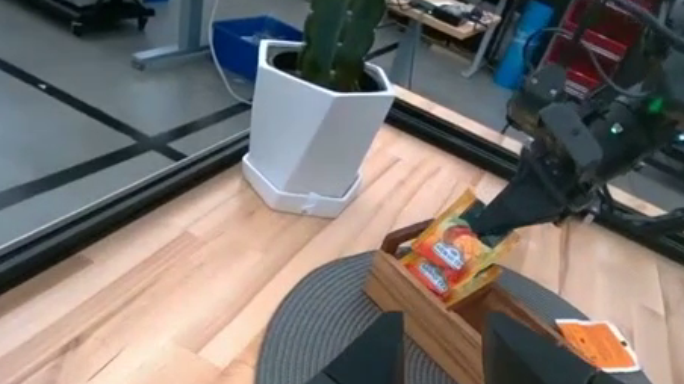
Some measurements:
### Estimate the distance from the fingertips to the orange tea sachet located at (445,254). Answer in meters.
0.309 m

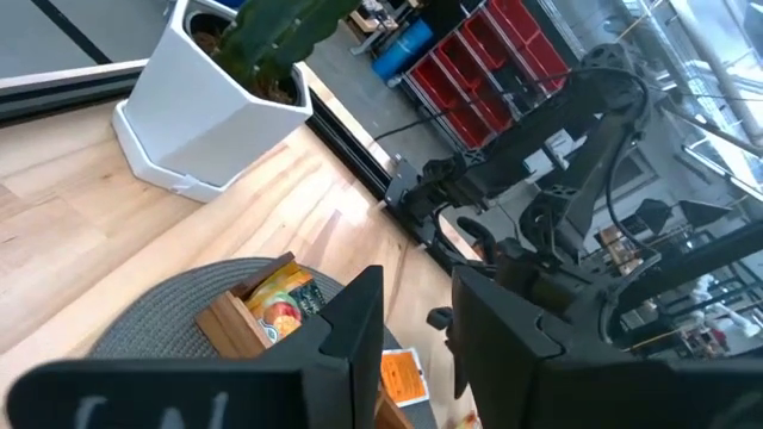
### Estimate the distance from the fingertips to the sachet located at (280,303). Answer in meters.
0.236 m

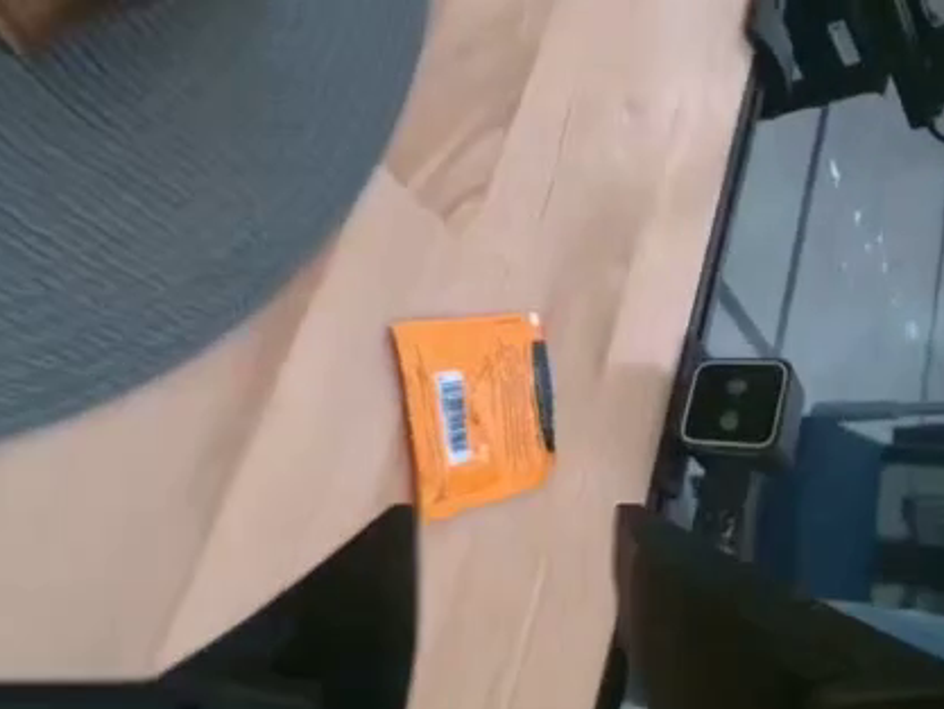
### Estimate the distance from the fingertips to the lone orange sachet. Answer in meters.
0.149 m

